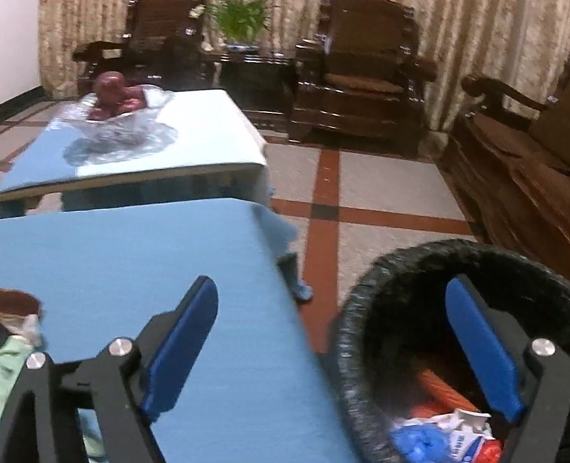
Kindly provide the distance between the blue table at (115, 262) and the bin at (439, 251). [inches]
Answer: 15.3 in.
How far is the spot at (530, 119) from me, looking through this camera in inches?
Answer: 57.7 in.
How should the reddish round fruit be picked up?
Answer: Gently, to avoid bruising it
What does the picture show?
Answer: Two gripper jaws are in front of a blue-covered table and a black-lined bin holding rubbish, with another table, dark wooden chairs, a plant and patterned curtains behind.
Depth-wise, which is further back, the bin at (439, 251) or the spot at (147, 94)?
Answer: The spot at (147, 94).
Is the spot at (96, 160) located more distant from the camera compared to the blue table at (115, 262)?
Answer: Yes.
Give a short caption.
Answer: Robot grippers by a table and bin
